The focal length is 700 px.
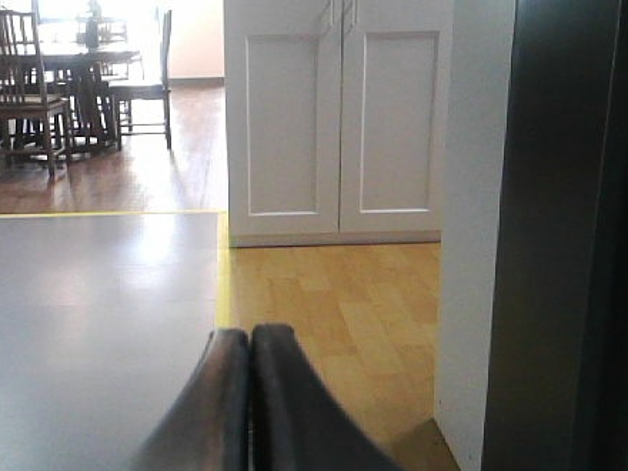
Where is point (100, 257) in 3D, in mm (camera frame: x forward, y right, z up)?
(2655, -829, -94)

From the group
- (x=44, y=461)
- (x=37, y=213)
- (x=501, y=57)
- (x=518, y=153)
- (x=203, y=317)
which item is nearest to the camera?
(x=518, y=153)

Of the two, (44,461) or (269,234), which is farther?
(269,234)

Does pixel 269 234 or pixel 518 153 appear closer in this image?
pixel 518 153

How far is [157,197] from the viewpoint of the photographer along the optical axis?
338.3 centimetres

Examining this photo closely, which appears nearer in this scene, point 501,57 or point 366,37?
point 501,57

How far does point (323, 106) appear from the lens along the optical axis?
256.4cm

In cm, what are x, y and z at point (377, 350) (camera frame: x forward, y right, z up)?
(198.2, 17.5, -32.4)

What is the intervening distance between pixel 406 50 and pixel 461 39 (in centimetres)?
113.4

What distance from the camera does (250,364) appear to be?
3.97 inches

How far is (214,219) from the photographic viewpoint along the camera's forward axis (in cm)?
298.5

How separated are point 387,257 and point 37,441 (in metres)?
1.419

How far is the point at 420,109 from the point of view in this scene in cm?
261.1

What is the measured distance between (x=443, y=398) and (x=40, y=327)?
1212mm

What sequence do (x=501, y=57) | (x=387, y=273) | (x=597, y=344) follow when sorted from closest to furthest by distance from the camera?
(x=597, y=344)
(x=501, y=57)
(x=387, y=273)

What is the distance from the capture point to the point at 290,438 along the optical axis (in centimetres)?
8.2

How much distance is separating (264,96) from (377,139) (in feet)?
1.488

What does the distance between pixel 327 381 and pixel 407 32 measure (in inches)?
51.89

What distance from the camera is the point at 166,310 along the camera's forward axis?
2.198 metres

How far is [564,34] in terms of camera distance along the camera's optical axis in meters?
0.855

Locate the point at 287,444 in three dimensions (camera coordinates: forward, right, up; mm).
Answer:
(81, -3, -24)

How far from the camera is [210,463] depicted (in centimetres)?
7.5

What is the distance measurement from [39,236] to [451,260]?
1961 millimetres
